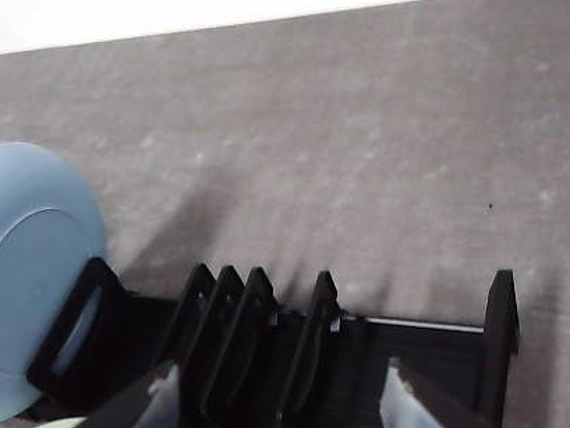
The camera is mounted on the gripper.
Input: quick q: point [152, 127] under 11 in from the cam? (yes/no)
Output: no
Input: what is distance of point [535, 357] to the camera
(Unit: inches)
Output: The depth is 15.6 in.
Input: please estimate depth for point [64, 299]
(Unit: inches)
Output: 18.2 in from the camera.
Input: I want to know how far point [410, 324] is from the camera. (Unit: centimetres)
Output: Point [410, 324] sits about 41.9 cm away.
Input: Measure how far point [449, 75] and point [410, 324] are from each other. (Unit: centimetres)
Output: It's about 27.8 cm.
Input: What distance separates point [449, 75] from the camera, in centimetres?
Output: 59.7 cm or so.
